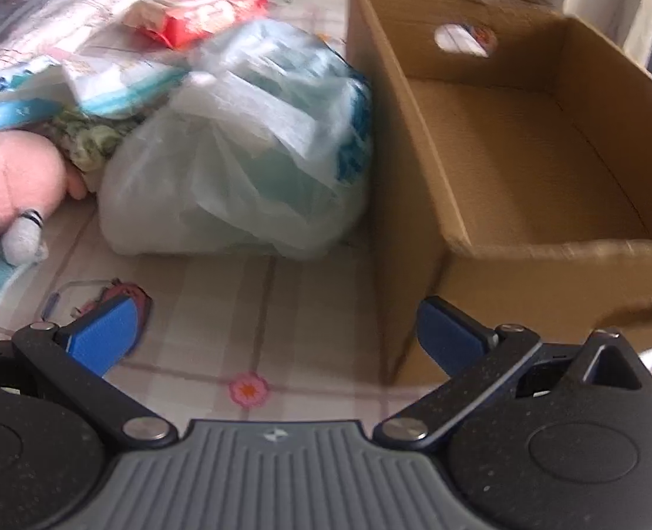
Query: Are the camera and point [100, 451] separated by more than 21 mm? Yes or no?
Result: yes
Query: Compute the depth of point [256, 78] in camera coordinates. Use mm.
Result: 266 mm
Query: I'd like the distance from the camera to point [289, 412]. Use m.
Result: 0.244 m
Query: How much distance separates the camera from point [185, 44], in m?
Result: 0.544 m
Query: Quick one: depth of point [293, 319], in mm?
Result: 284 mm
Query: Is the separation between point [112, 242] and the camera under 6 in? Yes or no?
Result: no
